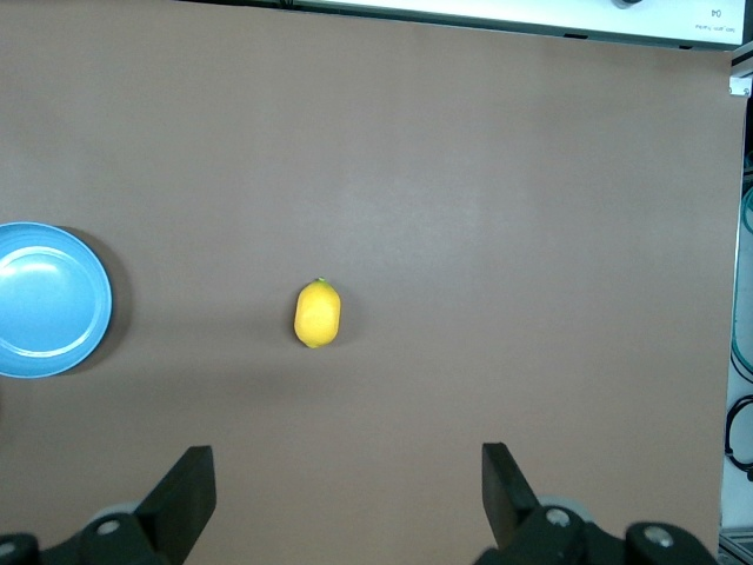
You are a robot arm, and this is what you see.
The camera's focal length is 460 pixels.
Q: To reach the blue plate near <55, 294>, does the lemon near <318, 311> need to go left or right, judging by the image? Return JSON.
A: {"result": "left"}
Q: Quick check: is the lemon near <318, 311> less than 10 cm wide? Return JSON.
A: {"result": true}
